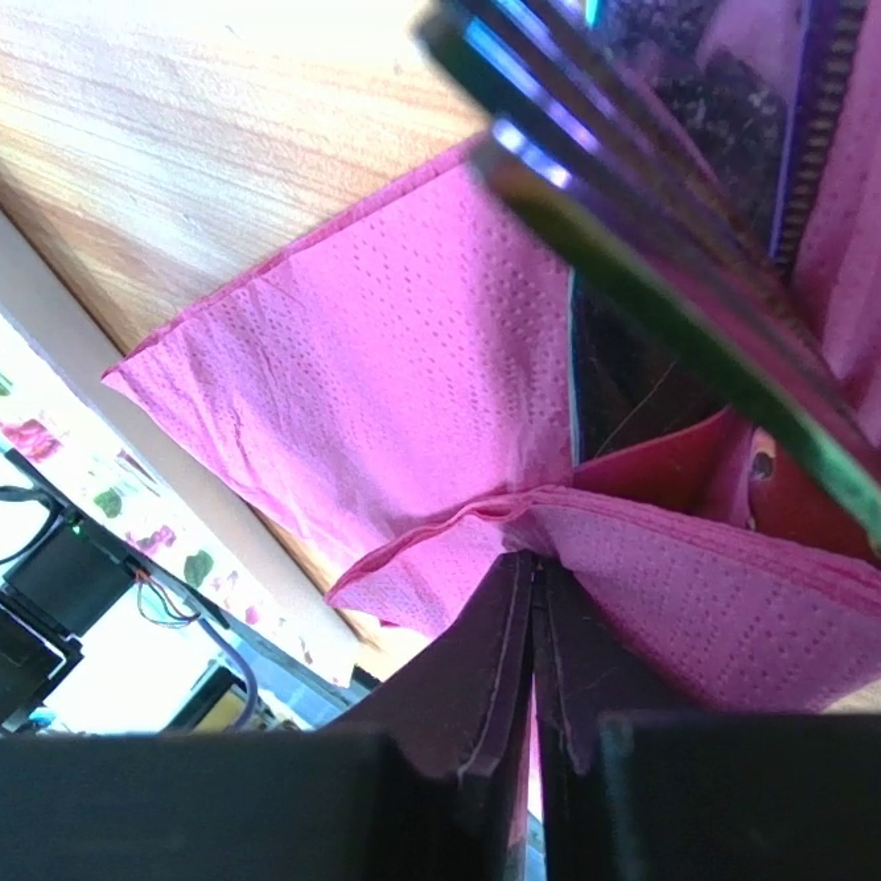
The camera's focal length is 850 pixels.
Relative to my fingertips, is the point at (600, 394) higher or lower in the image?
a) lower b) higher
b
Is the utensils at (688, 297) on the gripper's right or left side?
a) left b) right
b
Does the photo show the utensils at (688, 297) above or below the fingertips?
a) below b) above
b
